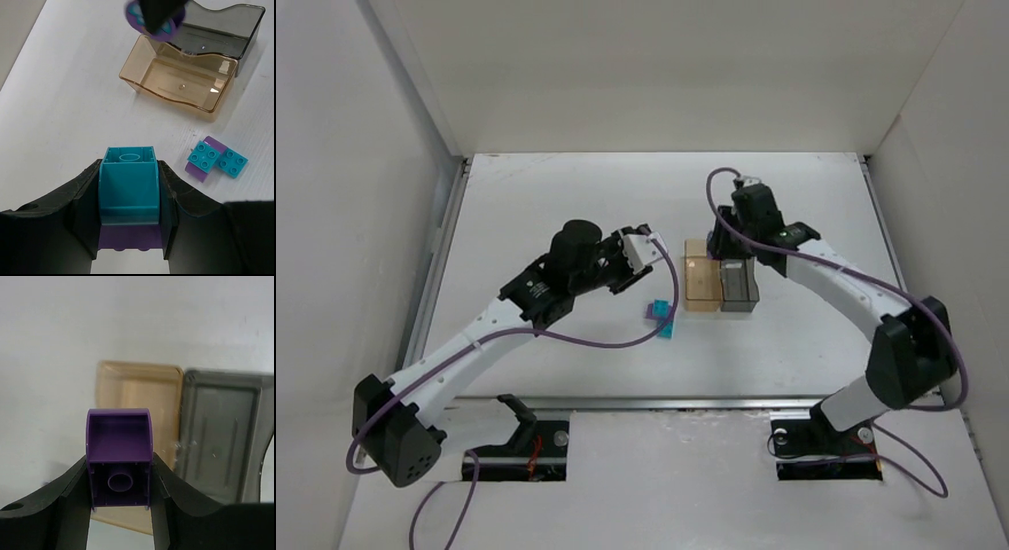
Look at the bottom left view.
Q1. Does the purple lego at (x=118, y=443) stretch wider than 2 cm? True or false?
A1. true

Q2. Guess how far the purple lego at (x=118, y=443) is from the lens. (in cm) Reply in plain English.
A2. From the viewpoint of this photo, the purple lego at (x=118, y=443) is 13 cm away.

Q3. Measure longest side of the purple lego at (x=118, y=443). (in cm) Reply in plain English.
A3. The span of the purple lego at (x=118, y=443) along its longest direction is 5 cm.

